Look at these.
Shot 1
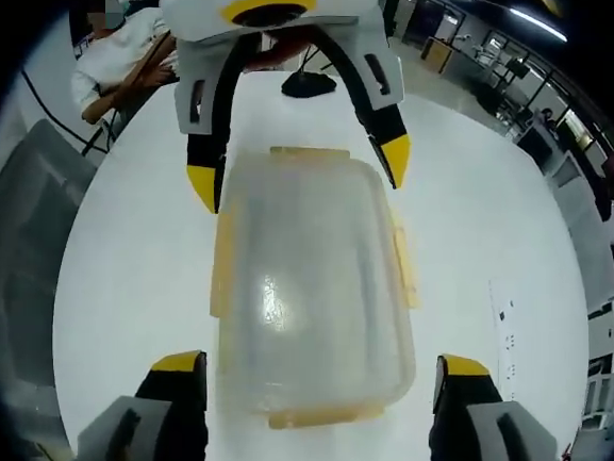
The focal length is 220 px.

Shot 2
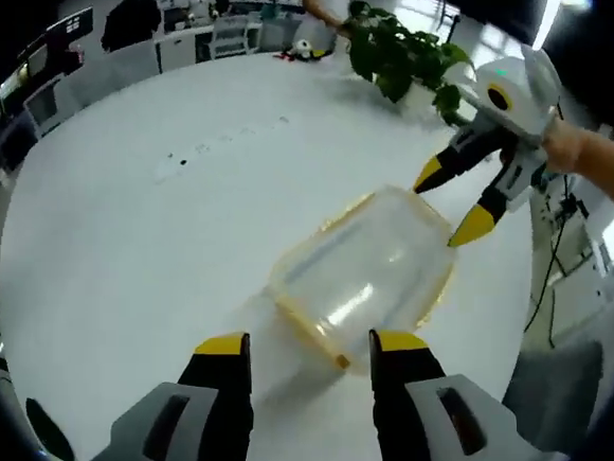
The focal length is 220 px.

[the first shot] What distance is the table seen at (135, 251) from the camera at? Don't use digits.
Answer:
Nineteen centimetres
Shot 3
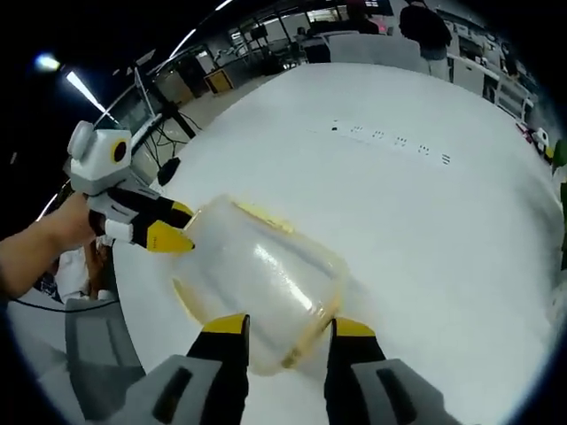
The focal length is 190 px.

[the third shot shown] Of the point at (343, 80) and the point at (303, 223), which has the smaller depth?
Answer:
The point at (303, 223)
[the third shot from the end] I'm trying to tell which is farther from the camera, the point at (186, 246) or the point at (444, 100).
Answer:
The point at (444, 100)
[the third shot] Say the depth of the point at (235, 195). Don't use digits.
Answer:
Thirty-two centimetres
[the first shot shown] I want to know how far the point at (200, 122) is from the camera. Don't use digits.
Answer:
Eleven centimetres
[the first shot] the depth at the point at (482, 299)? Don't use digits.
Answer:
Twenty centimetres
